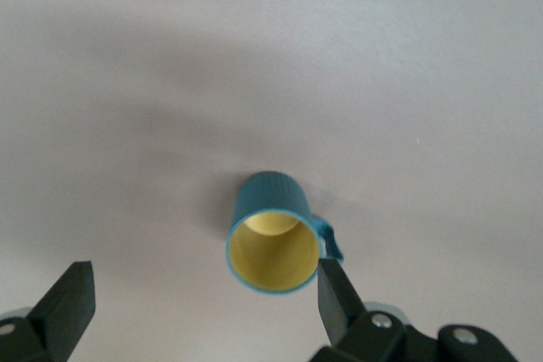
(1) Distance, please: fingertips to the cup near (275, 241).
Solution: About 24.9cm.
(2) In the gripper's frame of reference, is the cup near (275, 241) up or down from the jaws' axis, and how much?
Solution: Down: 8.7cm.
